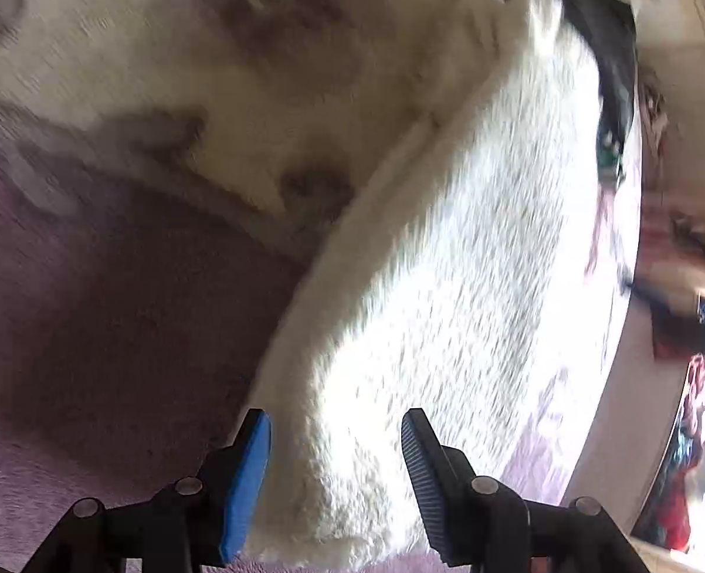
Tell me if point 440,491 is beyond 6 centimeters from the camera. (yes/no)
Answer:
Yes
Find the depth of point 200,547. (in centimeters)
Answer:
It's about 5.6 centimeters away.
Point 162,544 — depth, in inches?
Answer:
The depth is 2.0 inches.
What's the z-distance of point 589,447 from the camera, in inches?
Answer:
47.4 inches.
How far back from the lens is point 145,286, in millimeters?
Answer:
Close to 146 millimeters.
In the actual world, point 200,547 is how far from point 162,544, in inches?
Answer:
Roughly 0.4 inches.
